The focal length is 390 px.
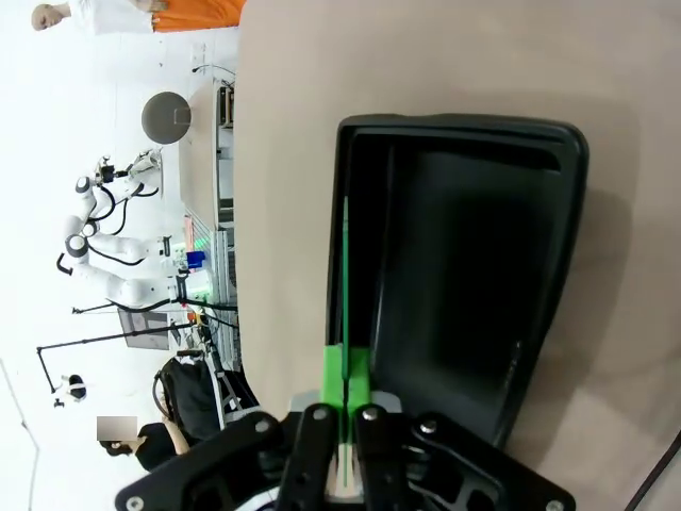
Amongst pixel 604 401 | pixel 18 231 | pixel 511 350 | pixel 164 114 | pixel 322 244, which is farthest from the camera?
pixel 18 231

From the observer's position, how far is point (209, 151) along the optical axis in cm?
134.1

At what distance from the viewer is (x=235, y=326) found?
1.615 meters

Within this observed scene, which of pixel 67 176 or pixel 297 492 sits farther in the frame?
pixel 67 176

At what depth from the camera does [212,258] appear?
1506 mm

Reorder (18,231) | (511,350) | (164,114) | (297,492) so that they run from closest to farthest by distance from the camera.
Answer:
(297,492) < (511,350) < (164,114) < (18,231)

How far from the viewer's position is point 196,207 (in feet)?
5.442

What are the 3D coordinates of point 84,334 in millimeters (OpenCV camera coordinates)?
(-2119, 575, 2605)

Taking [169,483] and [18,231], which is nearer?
[169,483]

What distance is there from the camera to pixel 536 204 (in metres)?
0.135

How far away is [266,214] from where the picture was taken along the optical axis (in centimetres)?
41.7

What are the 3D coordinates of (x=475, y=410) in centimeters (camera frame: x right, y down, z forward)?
(6.8, 7.4, 17.6)

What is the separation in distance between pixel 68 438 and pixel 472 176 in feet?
13.136

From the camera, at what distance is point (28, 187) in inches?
83.87

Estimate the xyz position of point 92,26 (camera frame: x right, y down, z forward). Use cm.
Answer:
(-131.2, -125.8, 140.0)

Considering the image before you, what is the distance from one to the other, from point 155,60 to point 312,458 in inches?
124.29

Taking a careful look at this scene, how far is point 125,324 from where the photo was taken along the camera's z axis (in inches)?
90.76

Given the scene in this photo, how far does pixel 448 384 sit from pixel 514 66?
0.159m

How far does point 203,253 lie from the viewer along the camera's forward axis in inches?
66.87

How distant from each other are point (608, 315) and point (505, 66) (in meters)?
0.109

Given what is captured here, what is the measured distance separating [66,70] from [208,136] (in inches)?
76.66

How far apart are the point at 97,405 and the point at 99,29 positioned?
294.3 cm

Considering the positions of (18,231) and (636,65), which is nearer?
(636,65)
